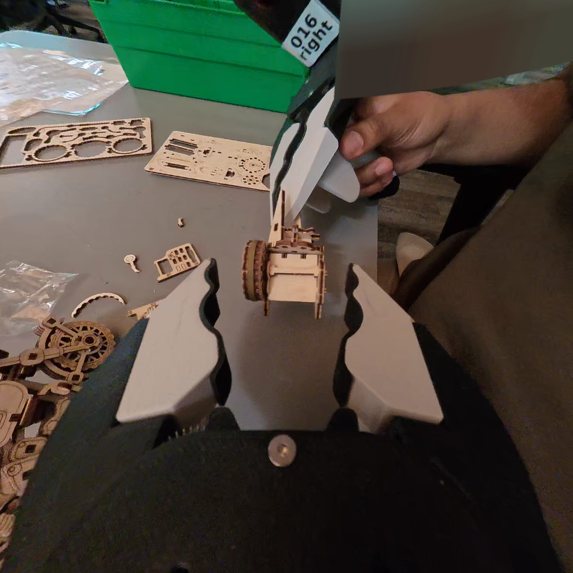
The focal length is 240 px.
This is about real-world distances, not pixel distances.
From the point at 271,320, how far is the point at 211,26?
382 millimetres

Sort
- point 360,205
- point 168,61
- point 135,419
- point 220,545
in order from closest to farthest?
point 220,545, point 135,419, point 360,205, point 168,61

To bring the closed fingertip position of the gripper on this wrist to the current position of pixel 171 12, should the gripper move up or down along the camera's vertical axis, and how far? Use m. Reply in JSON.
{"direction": "up", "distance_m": 0.326}

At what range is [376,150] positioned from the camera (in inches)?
8.44

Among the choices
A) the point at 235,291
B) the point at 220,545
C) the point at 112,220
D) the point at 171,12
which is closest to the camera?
the point at 220,545

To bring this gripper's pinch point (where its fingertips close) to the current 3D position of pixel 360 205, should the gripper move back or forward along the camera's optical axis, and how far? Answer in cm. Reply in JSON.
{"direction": "forward", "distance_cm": 11.8}

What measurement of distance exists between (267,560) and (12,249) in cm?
29.9

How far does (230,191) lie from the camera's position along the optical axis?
27.0 centimetres

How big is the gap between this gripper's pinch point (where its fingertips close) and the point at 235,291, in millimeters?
67

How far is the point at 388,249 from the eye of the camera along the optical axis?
122.5cm

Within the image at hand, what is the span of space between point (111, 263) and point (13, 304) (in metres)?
0.067

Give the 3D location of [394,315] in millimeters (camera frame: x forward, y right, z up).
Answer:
(93, 42, -11)

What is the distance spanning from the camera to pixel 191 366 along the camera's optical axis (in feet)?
0.237

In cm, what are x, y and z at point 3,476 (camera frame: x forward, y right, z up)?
(10.2, -12.0, -8.1)

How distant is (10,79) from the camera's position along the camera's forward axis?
1.230ft

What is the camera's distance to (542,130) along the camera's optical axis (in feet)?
0.791

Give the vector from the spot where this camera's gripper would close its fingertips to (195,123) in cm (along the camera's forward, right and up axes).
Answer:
(19.0, -13.1, 21.9)

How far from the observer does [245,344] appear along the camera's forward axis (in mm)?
178

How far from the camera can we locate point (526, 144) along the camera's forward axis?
247 mm

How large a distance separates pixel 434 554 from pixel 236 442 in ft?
0.123

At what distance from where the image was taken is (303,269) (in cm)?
12.9

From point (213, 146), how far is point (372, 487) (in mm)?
354

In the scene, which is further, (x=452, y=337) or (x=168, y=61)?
(x=168, y=61)

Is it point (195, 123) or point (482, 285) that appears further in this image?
point (195, 123)

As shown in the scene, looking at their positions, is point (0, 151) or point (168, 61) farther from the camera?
point (168, 61)

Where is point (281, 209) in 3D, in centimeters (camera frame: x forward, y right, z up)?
(14.6, -0.3, 4.7)

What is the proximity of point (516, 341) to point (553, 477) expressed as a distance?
64 millimetres
